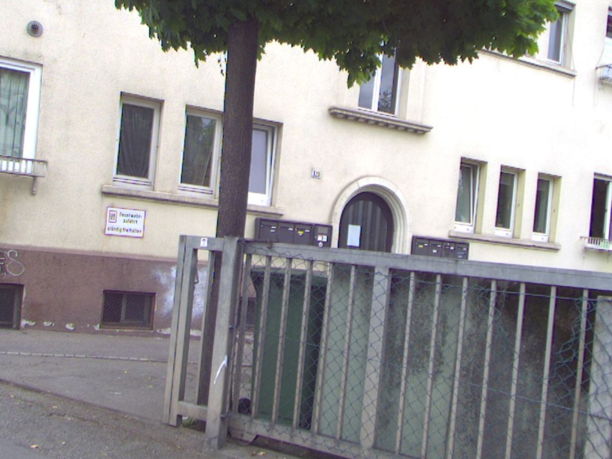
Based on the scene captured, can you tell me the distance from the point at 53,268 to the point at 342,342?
4.91 metres

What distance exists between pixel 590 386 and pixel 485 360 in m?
0.49

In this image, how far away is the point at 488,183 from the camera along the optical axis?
10704mm

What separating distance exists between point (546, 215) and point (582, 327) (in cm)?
908

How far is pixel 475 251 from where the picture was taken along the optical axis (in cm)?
1060

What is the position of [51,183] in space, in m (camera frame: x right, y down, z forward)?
(-3.04, -0.52, 7.47)

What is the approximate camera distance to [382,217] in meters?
11.2

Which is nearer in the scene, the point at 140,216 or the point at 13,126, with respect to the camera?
the point at 13,126

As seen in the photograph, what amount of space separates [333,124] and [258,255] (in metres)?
5.78

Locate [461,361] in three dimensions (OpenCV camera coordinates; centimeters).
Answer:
(78, 64, 325)

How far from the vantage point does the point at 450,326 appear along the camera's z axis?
11.2 ft

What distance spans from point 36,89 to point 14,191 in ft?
3.92

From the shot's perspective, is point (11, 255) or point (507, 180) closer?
point (11, 255)

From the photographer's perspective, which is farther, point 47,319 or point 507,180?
point 507,180

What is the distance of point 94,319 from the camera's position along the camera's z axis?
762 centimetres

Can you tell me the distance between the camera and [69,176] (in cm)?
758

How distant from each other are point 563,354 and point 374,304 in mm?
996

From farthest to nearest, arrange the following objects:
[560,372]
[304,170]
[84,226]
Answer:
1. [304,170]
2. [84,226]
3. [560,372]

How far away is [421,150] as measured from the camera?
1004cm

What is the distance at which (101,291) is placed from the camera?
7.66 meters

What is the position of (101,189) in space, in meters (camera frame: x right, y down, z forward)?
(-2.53, -0.47, 7.77)

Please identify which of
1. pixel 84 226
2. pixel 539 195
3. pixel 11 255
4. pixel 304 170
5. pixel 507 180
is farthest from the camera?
pixel 539 195

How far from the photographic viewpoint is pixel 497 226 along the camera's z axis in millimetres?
10880
